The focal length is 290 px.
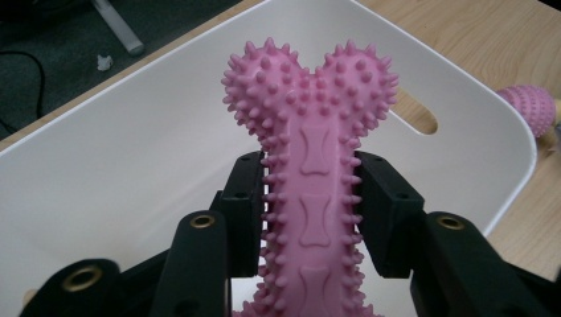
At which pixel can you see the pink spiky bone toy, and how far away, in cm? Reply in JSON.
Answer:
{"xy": [311, 164], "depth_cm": 7.5}

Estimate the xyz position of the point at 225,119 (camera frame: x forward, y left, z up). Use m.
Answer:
(0.253, 0.048, 0.035)

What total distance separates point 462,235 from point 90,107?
18.5cm

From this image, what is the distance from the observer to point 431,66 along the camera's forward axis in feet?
0.564

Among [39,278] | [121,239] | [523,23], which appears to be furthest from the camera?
[523,23]

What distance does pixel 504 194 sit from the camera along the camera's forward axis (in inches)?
5.21

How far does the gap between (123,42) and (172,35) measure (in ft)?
0.722

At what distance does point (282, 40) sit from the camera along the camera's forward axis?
0.736 ft

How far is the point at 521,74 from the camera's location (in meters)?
0.346

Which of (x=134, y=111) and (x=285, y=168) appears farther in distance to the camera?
(x=134, y=111)

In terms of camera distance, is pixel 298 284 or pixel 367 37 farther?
pixel 367 37

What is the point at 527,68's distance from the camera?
1.149ft

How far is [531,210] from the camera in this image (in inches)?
10.82

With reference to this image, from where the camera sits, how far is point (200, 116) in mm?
230

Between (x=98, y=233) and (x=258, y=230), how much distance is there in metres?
0.196

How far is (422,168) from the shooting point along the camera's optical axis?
22.7 centimetres

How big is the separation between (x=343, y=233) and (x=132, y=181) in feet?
0.649

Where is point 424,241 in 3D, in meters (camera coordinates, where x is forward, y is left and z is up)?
(0.067, -0.034, -0.019)
